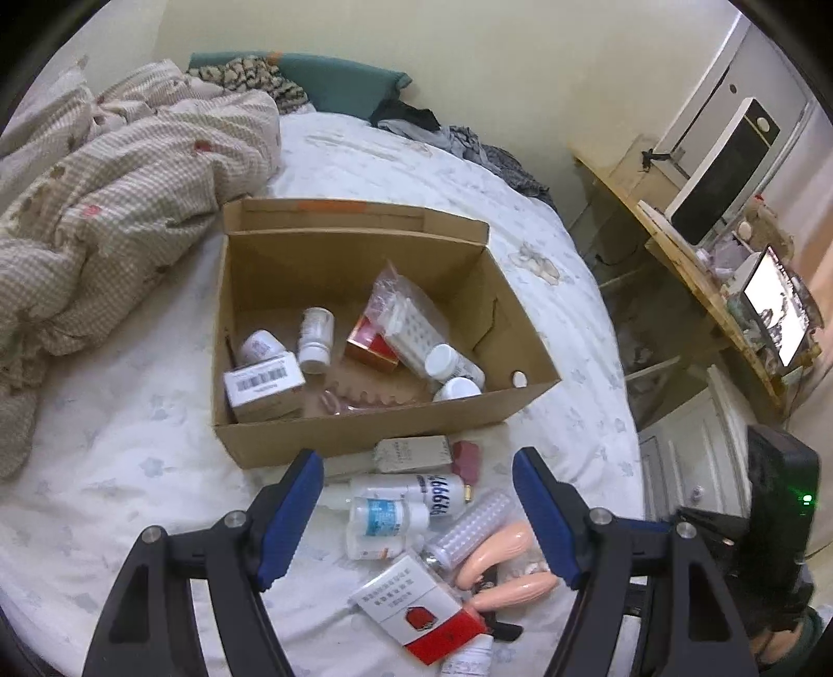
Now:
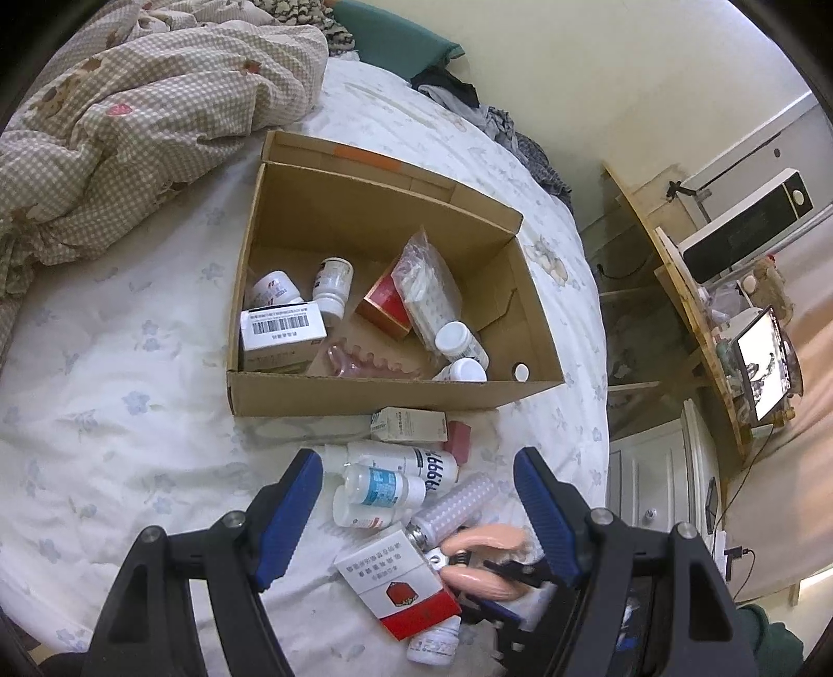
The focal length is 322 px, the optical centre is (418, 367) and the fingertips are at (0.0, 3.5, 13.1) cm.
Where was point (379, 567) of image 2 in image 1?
[393, 594]
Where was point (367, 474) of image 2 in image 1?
[366, 505]
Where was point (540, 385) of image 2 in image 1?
[538, 387]
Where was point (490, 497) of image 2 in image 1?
[507, 513]
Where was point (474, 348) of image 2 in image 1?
[463, 366]
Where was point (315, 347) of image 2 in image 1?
[298, 394]
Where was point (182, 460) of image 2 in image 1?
[198, 512]
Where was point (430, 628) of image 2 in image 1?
[457, 650]
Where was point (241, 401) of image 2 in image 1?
[240, 452]
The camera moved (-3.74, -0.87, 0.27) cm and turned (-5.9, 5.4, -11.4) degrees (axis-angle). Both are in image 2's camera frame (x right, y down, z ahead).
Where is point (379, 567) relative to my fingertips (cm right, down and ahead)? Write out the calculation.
Same point in image 1: (393, 594)
Lens distortion: too large to triangulate
Estimated depth ≈ 19.5 cm
Right of the camera ≈ -2.7 cm
Down from the camera ≈ 14.2 cm
From the fingertips = (right, down, depth) − fingertips = (-2.7, 14.2, 19.5) − (0.0, 3.5, 13.1) = (-2.7, 10.7, 6.4) cm
Between the fingers? no
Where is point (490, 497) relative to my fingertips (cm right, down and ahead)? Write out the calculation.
Same point in image 1: (507, 513)
Lens distortion: large, but it has little effect on this depth
With the camera's turn undone = (507, 513) rotated by (5.9, -5.4, 11.4) degrees = (447, 484)
Parallax in x = 447 − 490 = -43 px
Pixels from centre = 447 − 418 = 29 px
Depth = (focal length × move right − pixels from centre × move ahead) / parallax = (322 × (-3.74) − 29 × 0.27) / (-43) = (-1204.28 − 7.83) / (-43) = -1212.11 / (-43) = 28.2 cm
Right of the camera ≈ 6.8 cm
Down from the camera ≈ 12.3 cm
From the fingertips = (right, down, depth) − fingertips = (6.8, 12.3, 28.2) − (0.0, 3.5, 13.1) = (6.8, 8.8, 15.1) cm
Between the fingers? no
